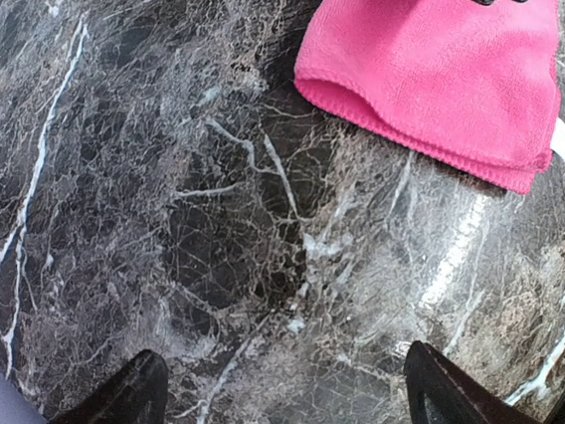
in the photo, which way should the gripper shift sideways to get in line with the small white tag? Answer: right
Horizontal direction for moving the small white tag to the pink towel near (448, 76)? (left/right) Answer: left
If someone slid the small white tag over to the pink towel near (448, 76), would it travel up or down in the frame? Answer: up
